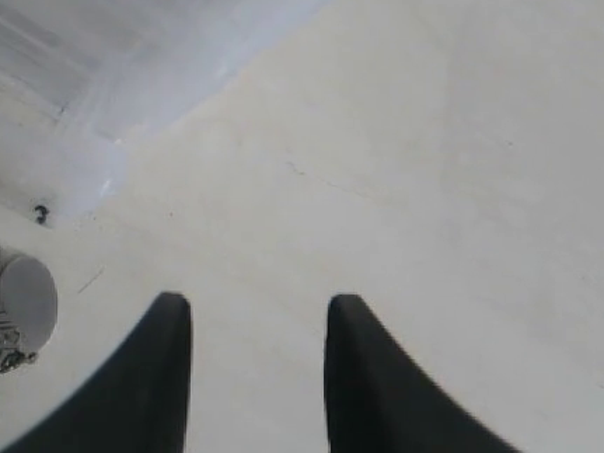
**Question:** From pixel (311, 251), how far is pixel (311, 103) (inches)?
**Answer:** 3.4 in

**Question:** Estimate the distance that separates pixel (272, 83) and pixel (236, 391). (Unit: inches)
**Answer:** 6.5 in

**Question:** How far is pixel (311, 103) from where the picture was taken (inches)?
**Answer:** 15.5 in

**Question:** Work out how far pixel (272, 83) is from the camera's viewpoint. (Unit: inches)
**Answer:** 15.1 in

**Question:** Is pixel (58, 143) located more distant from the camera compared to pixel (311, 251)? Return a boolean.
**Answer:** false

